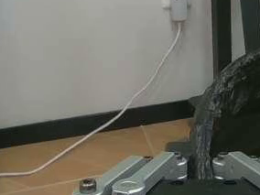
Query: Depth to the surface at (56, 179), please. Use mm. Roughly is fine.
Result: 893 millimetres
Query: I want to know how far the surface at (56, 179) is from the surface at (158, 16). Use mm. Roughly is fine.
Result: 502 millimetres
Query: What's the distance to the surface at (217, 21) from the camera position, in mm? Roughly is fine.
Result: 898 millimetres
